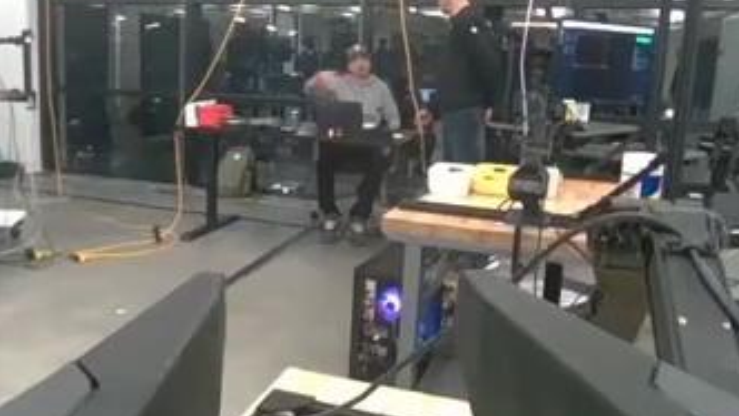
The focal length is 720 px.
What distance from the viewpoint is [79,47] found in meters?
5.432

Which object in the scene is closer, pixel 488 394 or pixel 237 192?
pixel 488 394

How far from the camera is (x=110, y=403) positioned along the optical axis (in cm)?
6.3

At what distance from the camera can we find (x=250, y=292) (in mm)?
3841

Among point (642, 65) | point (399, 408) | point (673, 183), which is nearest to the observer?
point (399, 408)

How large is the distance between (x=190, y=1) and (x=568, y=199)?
3836 mm

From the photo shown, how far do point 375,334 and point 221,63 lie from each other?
3.300 metres

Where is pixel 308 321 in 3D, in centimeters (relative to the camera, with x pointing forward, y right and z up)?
(349.8, -30.4, -54.6)

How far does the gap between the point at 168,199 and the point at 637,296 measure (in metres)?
5.134

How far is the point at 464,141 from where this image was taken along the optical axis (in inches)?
156.48

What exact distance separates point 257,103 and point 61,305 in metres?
2.302

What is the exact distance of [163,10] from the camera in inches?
207.08

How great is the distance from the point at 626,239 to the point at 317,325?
2.956m

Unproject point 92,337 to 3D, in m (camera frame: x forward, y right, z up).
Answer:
(3.146, -1.249, -0.583)

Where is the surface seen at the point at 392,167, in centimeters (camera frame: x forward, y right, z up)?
(462.1, 13.4, 25.7)

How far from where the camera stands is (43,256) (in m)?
4.129

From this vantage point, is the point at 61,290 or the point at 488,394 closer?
the point at 488,394

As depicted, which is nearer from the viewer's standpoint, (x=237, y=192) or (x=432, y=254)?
(x=432, y=254)

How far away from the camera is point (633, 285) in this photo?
65.5cm

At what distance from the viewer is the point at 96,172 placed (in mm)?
5580

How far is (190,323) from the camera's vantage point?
0.083 m

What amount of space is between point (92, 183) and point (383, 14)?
8.669 ft

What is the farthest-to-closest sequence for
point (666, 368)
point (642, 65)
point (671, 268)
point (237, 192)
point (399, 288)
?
point (237, 192) > point (642, 65) > point (399, 288) > point (671, 268) > point (666, 368)
